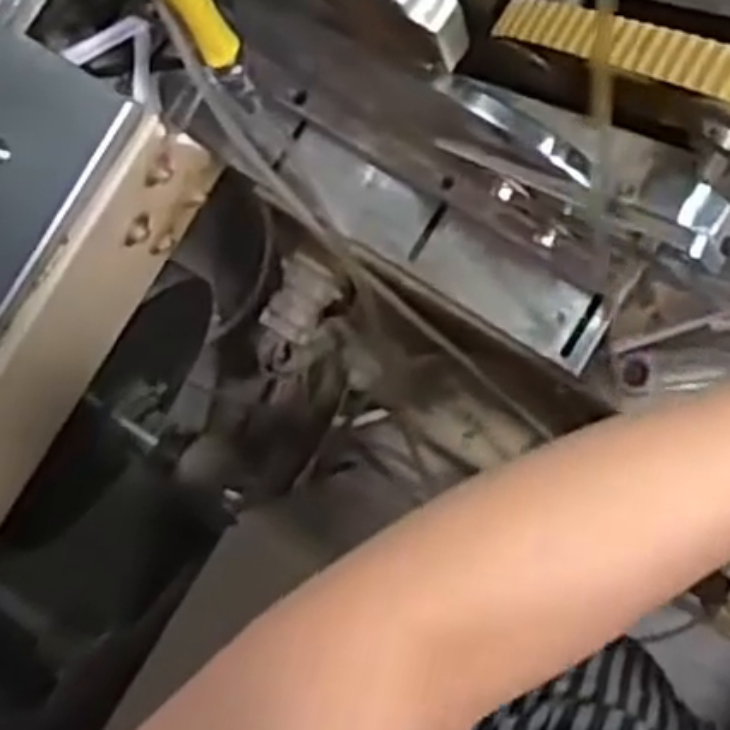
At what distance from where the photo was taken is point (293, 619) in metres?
0.340

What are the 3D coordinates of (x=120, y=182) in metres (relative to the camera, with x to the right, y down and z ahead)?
(-0.154, -0.118, 0.708)

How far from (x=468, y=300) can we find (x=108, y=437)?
574mm

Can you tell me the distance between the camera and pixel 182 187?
30.81 inches

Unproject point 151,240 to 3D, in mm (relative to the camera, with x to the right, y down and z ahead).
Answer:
(-150, -90, 789)

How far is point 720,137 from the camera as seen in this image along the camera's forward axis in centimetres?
51.1

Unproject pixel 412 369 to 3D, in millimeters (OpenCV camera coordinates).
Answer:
(54, 2, 1219)

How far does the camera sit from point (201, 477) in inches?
47.07

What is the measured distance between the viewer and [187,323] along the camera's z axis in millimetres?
1240

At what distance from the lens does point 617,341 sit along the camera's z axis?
0.752 meters

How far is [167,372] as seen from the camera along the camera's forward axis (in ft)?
4.138

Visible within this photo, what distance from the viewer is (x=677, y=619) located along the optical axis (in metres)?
1.425

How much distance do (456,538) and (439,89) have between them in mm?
284

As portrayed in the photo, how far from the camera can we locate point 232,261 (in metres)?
1.425

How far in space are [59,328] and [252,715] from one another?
479 mm
